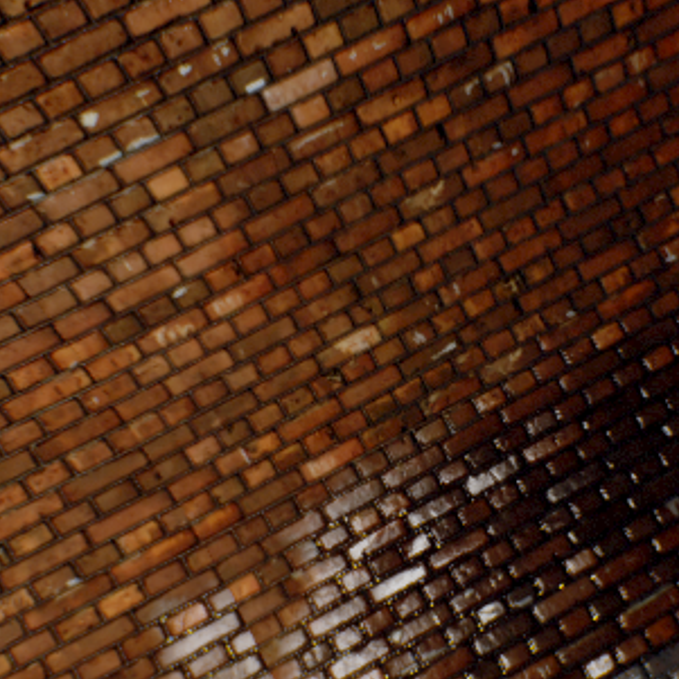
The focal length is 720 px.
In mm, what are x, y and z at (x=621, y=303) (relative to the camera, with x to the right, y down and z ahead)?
(1174, -146, 2888)

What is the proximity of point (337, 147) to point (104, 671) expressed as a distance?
2.18 metres

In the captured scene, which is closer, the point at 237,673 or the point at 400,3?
the point at 400,3

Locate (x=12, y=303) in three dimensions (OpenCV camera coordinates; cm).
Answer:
(-110, -11, 263)

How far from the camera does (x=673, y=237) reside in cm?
289

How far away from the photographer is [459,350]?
9.48ft

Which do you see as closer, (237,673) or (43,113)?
(43,113)

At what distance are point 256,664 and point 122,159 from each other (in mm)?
1927

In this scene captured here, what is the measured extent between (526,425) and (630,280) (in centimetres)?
74

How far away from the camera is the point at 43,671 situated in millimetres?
2854

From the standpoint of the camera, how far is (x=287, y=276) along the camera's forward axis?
2.78 m

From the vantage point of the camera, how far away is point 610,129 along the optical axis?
9.16 ft

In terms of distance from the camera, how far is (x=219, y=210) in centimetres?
265

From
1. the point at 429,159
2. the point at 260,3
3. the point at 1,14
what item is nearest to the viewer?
the point at 1,14

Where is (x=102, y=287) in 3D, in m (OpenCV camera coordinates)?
(-0.82, -0.17, 2.68)

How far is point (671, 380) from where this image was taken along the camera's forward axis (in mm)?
2855

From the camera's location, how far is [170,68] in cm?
240

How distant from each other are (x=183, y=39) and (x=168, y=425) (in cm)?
136

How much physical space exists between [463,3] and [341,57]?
0.46 meters

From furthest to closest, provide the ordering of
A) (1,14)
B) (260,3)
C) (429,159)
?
1. (429,159)
2. (260,3)
3. (1,14)

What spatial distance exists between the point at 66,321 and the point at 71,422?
1.28ft

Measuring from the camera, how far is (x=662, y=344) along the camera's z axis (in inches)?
113

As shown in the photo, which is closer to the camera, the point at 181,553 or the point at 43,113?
the point at 43,113
